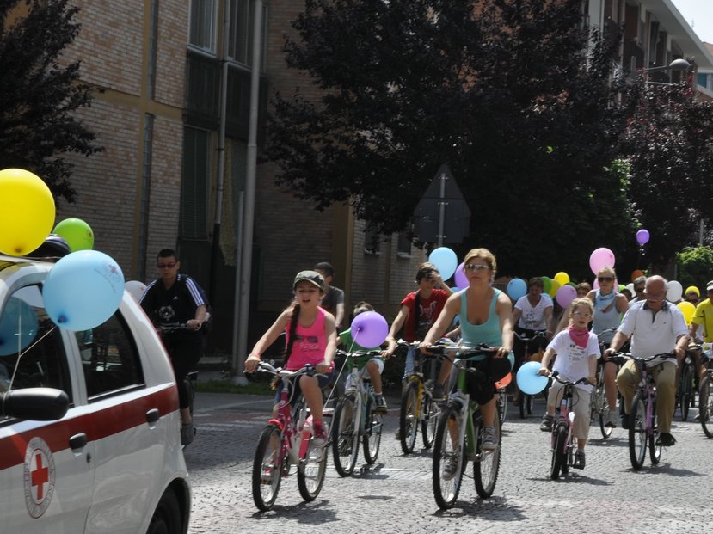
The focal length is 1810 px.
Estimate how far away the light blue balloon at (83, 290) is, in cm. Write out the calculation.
Edge pixels: (83, 250), (83, 331)
Actual size ≈ 29.6 cm
Size in pixels = 331 − 250 = 81 px
Depth = focal length × actual size / size in pixels = 1810 × 29.6 / 81 = 661.4 cm
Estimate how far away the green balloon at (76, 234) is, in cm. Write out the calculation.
Edge pixels: (54, 233), (94, 233)
Actual size ≈ 24.1 cm
Size in pixels = 94 − 54 = 40 px
Depth = focal length × actual size / size in pixels = 1810 × 24.1 / 40 = 1090.5 cm
